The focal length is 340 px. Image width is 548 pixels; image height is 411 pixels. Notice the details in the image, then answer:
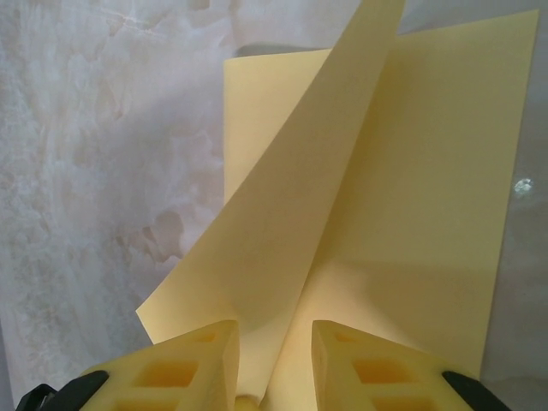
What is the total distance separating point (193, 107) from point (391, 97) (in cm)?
8.7

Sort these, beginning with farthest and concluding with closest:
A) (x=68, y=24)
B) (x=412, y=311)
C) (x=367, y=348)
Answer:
(x=68, y=24) > (x=412, y=311) > (x=367, y=348)

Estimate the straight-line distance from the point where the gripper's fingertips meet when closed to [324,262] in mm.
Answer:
31

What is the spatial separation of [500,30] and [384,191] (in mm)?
46

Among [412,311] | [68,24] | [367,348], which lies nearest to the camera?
[367,348]

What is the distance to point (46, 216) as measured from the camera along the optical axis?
0.294 m

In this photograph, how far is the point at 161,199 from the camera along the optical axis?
0.560 ft

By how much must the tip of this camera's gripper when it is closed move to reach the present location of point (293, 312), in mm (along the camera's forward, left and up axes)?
(25, -6, -1)

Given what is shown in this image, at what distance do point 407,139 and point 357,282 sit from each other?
46 mm

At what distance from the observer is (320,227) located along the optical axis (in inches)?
4.34

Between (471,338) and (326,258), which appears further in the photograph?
(326,258)

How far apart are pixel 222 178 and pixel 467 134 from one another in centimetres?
9.0

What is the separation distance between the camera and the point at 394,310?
0.325ft

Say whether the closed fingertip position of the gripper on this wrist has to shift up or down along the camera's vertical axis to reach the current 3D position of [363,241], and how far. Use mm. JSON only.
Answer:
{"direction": "up", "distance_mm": 25}

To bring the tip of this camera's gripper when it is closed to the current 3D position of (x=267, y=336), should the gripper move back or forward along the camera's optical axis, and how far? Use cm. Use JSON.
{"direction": "forward", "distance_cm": 2.5}

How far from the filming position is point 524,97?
0.074 m

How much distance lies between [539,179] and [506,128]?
0.014m

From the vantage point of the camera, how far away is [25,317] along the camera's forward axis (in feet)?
1.281

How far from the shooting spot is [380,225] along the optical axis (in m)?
0.099

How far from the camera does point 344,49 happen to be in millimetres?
94

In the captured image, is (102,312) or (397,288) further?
(102,312)

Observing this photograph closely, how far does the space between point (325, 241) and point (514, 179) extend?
5.5cm

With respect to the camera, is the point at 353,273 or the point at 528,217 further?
the point at 353,273

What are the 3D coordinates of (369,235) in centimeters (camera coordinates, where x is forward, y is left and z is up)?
(10.1, -2.9, -0.8)

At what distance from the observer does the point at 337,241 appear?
10.8 centimetres

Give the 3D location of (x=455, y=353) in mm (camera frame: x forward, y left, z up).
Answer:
(89, -49, -39)

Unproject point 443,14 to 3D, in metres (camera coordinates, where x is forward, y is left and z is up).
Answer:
(0.082, -0.042, 0.048)
